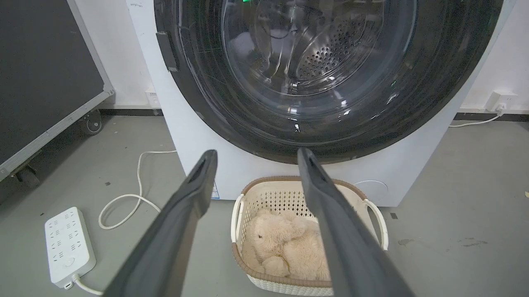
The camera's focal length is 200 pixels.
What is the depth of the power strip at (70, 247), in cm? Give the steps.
Real size ≈ 11.2 cm
Edge pixels: (47, 254), (90, 242)
Apparent size = sqrt((90 - 47)^2 + (254 - 242)^2) = 45 px
Depth = focal length * real size / apparent size = 200 * 11.2 / 45 = 49.8 cm
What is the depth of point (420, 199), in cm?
62.9
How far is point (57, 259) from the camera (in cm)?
49.7
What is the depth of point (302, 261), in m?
0.408
